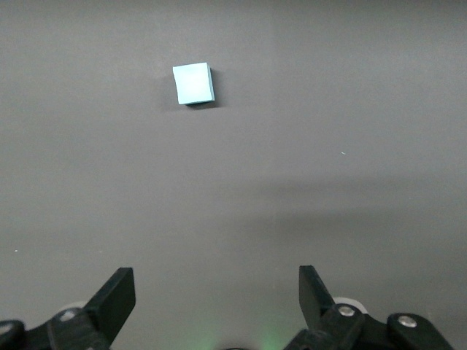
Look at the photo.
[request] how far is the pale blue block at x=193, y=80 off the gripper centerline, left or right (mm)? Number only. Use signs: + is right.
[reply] -61
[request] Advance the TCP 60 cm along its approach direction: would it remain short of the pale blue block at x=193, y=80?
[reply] No
